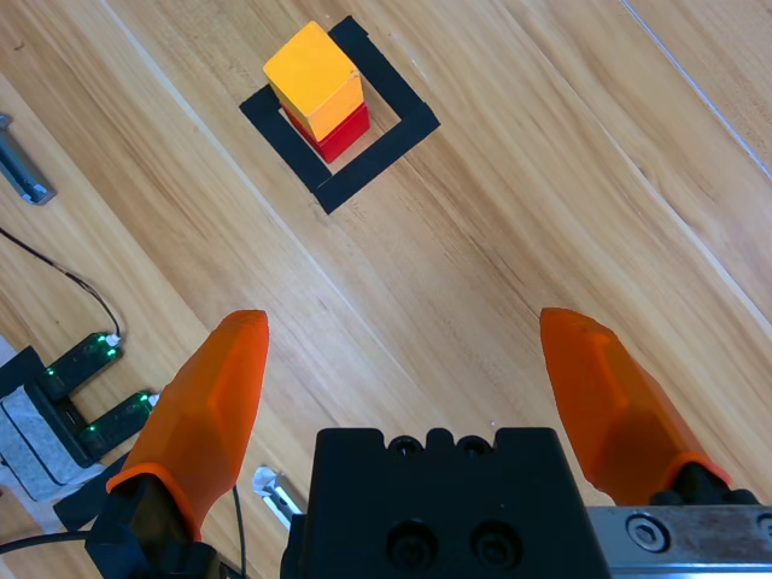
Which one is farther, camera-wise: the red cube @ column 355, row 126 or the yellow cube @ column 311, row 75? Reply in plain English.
Farther: the red cube

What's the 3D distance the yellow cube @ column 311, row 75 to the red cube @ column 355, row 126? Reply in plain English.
Somewhere around 0.067 m.

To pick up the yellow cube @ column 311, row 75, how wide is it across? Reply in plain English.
Around 0.052 m across.

